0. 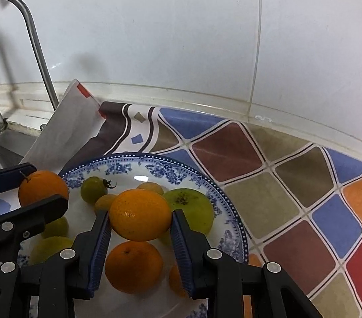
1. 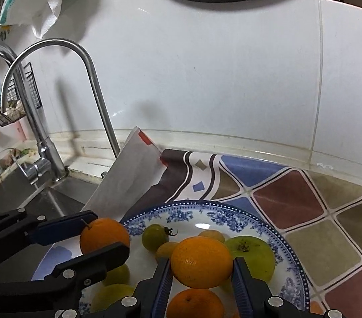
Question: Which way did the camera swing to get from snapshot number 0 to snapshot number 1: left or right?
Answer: Left

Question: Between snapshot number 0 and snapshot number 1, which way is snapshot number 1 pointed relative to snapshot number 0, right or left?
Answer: Left

